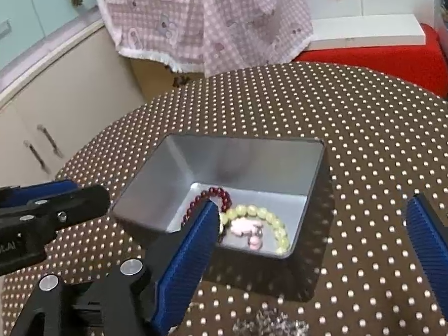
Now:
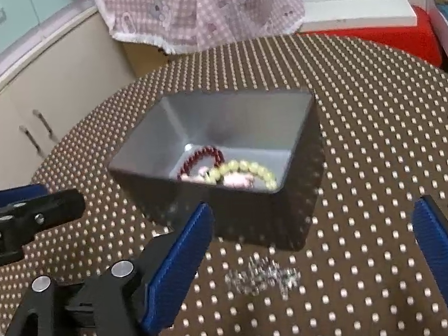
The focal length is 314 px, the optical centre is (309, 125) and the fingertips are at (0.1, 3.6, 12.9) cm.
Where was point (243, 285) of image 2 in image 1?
[251, 334]
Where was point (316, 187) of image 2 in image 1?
[325, 236]
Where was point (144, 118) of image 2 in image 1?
[148, 158]
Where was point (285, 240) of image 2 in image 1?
[293, 291]
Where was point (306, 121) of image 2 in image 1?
[317, 178]
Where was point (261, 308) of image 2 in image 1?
out of view
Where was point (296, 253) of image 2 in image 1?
[304, 304]
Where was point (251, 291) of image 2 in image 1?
out of view
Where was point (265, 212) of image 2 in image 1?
[274, 262]
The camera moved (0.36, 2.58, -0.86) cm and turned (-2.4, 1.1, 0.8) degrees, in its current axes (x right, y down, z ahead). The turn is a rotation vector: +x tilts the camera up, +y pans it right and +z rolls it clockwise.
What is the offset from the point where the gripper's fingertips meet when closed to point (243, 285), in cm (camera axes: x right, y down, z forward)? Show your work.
In image 1: (251, 334)
Lens distortion: too large to triangulate
Estimated depth: about 18.8 cm
Right of the camera: about -4.4 cm
Down from the camera: about 10.7 cm
Offset = (right, down, depth) - fingertips = (-4.4, 10.7, 18.8) - (0.1, 3.6, 12.9) = (-4.5, 7.1, 5.9) cm
Is that point where the fingertips would close? no
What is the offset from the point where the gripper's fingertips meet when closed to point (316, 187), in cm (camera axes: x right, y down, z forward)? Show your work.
In image 1: (325, 236)
Lens distortion: too large to triangulate
Estimated depth: about 23.6 cm
Right of the camera = (x - centre x) * depth / focal length = (316 - 309) * 23.6 / 314 = 0.5 cm
Down from the camera = (y - centre y) * depth / focal length = (187 - 125) * 23.6 / 314 = 4.7 cm
Offset = (right, down, depth) - fingertips = (0.5, 4.7, 23.6) - (0.1, 3.6, 12.9) = (0.4, 1.1, 10.7) cm
Is that point where the fingertips would close? no
